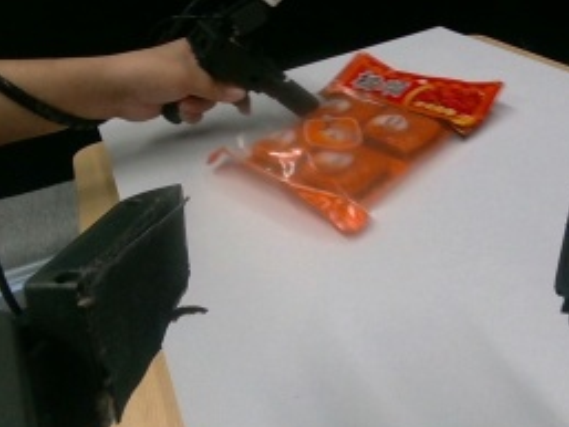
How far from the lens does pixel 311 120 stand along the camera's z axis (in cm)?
47.5

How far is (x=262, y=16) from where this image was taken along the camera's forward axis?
0.42 m

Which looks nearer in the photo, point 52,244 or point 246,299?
point 246,299

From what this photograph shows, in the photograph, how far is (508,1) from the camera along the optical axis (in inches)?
56.18

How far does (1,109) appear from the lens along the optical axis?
41.0cm

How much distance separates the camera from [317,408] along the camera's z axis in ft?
0.84

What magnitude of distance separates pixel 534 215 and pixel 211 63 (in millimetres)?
295

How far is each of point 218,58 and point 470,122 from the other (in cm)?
24.1

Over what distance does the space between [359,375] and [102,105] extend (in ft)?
1.07

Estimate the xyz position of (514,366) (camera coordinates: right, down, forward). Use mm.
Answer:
(125, 83, 254)

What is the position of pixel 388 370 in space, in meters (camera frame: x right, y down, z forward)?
(0.058, 0.087, 0.265)

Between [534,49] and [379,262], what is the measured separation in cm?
147.6

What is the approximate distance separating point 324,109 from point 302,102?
26 mm

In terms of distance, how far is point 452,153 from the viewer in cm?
42.2

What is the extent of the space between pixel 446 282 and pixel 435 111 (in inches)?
8.28

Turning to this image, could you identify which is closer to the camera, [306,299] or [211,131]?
[306,299]

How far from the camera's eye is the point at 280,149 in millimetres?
449

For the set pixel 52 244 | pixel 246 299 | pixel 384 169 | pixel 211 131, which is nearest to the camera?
pixel 246 299

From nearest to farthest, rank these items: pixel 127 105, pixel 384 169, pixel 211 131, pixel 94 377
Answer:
pixel 94 377
pixel 384 169
pixel 127 105
pixel 211 131

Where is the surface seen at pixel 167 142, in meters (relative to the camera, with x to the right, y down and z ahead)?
(-0.123, -0.076, 0.519)

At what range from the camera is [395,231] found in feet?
1.16

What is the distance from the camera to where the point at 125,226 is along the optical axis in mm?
79

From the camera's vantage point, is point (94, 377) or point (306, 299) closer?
point (94, 377)
